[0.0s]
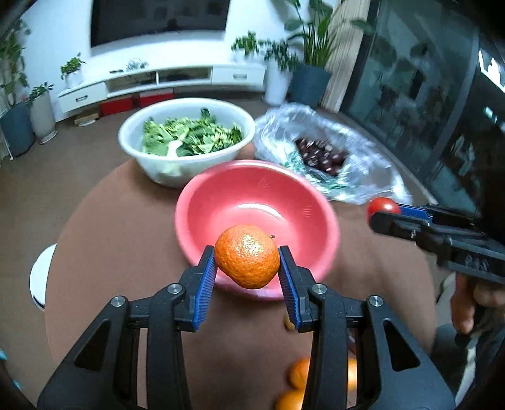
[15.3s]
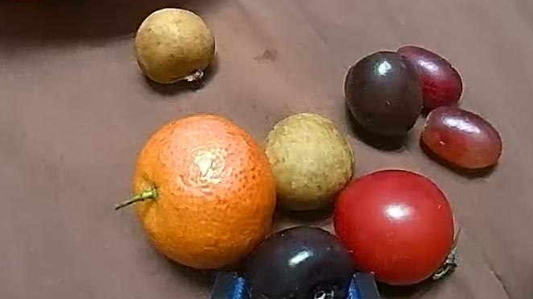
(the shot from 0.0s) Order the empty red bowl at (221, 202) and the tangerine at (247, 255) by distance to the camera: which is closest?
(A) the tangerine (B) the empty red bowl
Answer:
A
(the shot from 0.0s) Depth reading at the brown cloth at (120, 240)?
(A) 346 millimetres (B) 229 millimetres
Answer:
B
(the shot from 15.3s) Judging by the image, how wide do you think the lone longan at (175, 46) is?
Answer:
28 millimetres.
